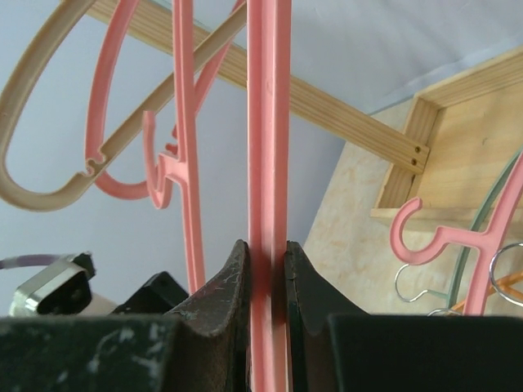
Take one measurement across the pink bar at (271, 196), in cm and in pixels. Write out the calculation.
Real span ~ 1.3 cm
Edges: (248, 196), (286, 196)
Span in pixels = 286 - 248 = 38 px
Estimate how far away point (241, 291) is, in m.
0.090
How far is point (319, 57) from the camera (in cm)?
79.4
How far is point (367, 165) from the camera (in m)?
0.762
